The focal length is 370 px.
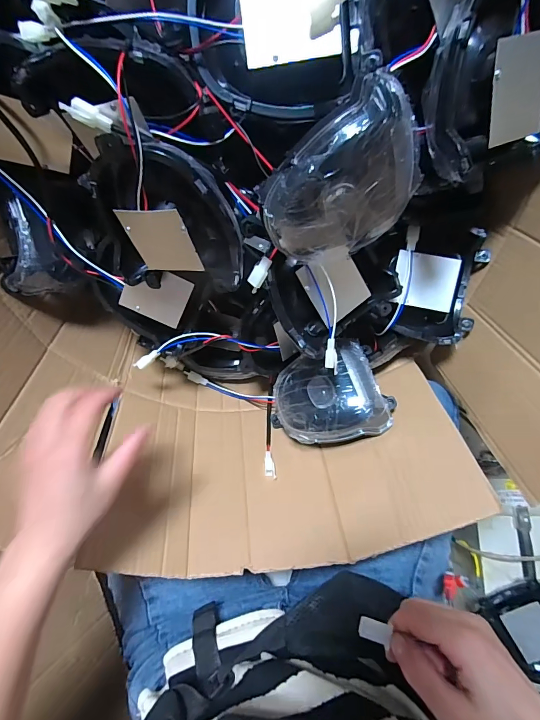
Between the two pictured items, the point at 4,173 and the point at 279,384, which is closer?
the point at 4,173

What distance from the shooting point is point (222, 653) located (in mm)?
345

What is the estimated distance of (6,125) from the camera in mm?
320

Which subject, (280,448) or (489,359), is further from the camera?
(280,448)

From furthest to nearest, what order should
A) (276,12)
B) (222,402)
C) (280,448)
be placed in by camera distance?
(222,402) → (280,448) → (276,12)

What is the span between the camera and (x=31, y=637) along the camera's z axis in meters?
0.25

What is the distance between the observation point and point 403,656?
0.752 feet

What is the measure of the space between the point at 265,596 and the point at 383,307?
13.76 inches

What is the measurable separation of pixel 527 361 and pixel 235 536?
1.146ft

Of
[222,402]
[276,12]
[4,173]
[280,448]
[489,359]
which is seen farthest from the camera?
[222,402]

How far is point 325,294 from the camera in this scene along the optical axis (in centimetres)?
37.9

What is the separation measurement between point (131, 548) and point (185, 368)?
27.2cm

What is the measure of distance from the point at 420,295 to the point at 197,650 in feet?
1.43

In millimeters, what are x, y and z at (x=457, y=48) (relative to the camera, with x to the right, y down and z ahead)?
(137, -227, 274)

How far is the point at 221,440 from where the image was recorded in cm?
49.2

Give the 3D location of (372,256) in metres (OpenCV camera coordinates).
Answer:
(0.112, -0.113, 0.411)

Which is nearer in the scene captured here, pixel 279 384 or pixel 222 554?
pixel 222 554

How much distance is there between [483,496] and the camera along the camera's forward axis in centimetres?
36.2

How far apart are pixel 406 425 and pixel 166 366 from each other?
346 millimetres

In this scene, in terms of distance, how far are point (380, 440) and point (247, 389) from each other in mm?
209

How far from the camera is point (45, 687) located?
0.39 meters

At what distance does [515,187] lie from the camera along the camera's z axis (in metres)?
0.39

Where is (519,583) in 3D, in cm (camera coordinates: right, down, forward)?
(40.0, 35.8, 59.9)
